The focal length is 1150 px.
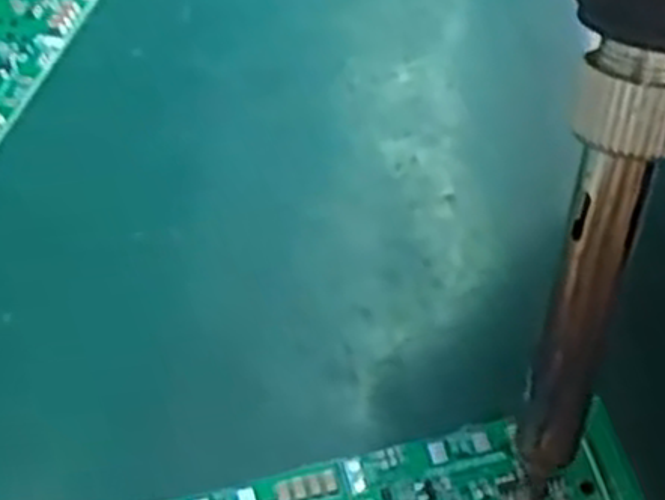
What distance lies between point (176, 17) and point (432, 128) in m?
0.062

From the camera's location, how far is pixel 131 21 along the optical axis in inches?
9.22

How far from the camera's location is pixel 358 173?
0.205 m

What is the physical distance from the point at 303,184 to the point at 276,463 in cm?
5.9

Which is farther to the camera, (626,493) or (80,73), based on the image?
(80,73)

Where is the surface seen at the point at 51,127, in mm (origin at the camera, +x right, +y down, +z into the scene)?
(-53, -23, 215)

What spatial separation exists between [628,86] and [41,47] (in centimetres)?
14.4

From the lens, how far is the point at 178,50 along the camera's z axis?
22.9 centimetres

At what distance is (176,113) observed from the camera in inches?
8.63

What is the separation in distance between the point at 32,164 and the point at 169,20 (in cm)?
4.4

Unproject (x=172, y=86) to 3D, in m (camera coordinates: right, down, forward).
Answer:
(-0.031, -0.032, 0.223)

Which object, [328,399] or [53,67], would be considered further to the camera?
[53,67]

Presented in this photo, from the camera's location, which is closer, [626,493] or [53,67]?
[626,493]

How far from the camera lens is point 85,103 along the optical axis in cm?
22.1

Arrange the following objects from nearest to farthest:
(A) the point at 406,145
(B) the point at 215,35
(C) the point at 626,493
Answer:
(C) the point at 626,493 → (A) the point at 406,145 → (B) the point at 215,35

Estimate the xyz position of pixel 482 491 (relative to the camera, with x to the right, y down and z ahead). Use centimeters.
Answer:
(2.1, 3.3, 15.9)

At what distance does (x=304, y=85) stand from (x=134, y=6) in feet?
0.143

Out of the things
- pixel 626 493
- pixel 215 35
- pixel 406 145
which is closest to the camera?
pixel 626 493

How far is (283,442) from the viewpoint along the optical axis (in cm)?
16.9

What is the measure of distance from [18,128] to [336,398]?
84 millimetres

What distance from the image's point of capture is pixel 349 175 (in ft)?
0.674

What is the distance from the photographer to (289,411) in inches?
6.78

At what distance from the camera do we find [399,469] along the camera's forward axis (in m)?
0.161
